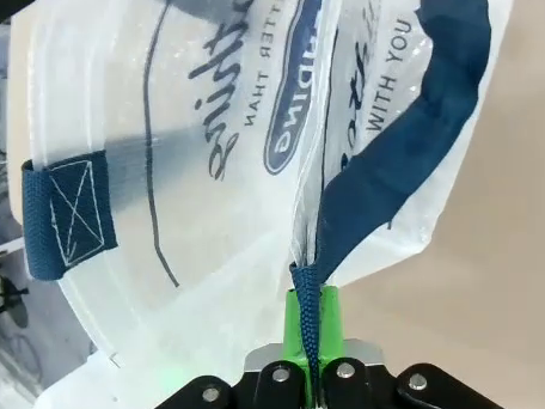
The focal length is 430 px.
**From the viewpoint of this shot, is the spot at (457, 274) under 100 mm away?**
No

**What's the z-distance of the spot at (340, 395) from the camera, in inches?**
3.7 in, roughly.

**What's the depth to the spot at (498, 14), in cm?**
Roughly 26.9 cm from the viewpoint.

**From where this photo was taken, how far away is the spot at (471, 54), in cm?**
Close to 27.5 cm.

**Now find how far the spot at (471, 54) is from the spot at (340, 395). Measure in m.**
Best guess: 0.270 m.

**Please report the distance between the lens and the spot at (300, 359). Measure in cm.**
The depth is 11.5 cm.

